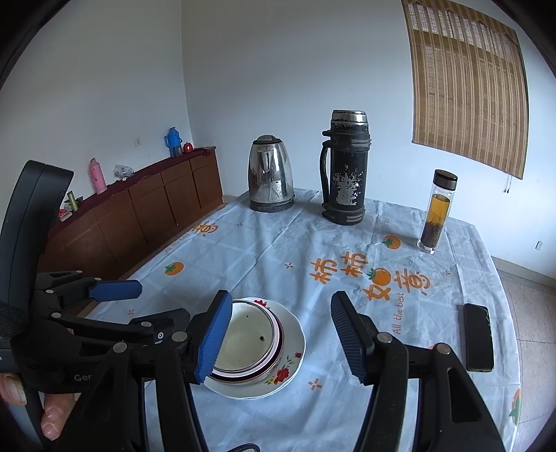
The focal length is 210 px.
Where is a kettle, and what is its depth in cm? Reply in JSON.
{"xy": [271, 179], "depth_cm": 68.4}
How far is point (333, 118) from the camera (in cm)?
49.4
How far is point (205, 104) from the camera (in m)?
2.129
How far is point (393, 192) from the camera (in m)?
1.685
